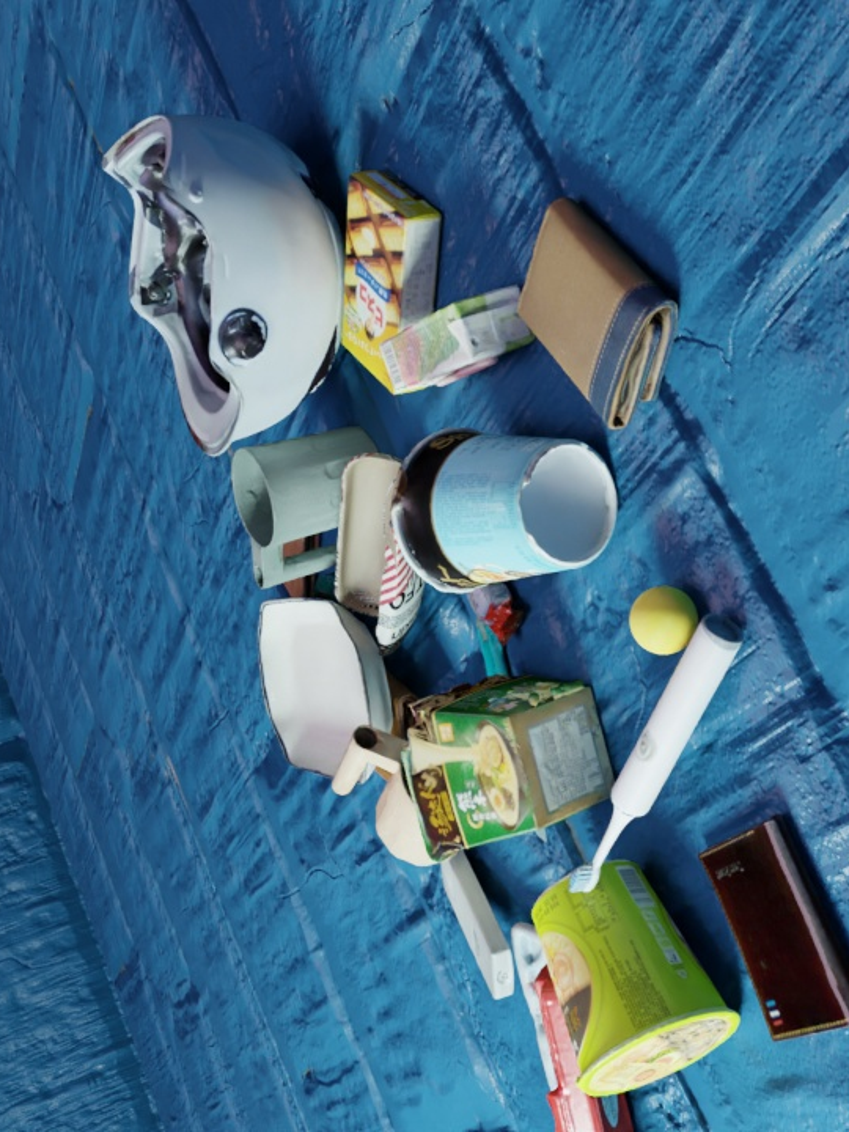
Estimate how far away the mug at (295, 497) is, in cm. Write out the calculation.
Endpoints: (304, 435), (303, 576)
Real size ≈ 11.7 cm
Size in the image = sqrt((304 - 303)^2 + (576 - 435)^2) = 141 px
Focal length ≈ 1440 px
Depth = focal length * real size / size in the image = 1440 * 11.7 / 141 = 119.5 cm
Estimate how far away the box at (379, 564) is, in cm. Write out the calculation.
Endpoints: (385, 455), (385, 652)
Real size ≈ 15.6 cm
Size in the image = 652 - 455 = 197 px
Depth = focal length * real size / size in the image = 1440 * 15.6 / 197 = 114.0 cm
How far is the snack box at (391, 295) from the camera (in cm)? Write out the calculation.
Endpoints: (396, 179), (386, 388)
Real size ≈ 15.3 cm
Size in the image = sqrt((396 - 386)^2 + (388 - 179)^2) = 209 px
Depth = focal length * real size / size in the image = 1440 * 15.3 / 209 = 105.4 cm
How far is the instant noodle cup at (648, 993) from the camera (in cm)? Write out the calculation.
Endpoints: (609, 862), (679, 1070)
Real size ≈ 14.4 cm
Size in the image = sqrt((679 - 609)^2 + (1070 - 862)^2) = 219 px
Depth = focal length * real size / size in the image = 1440 * 14.4 / 219 = 94.7 cm
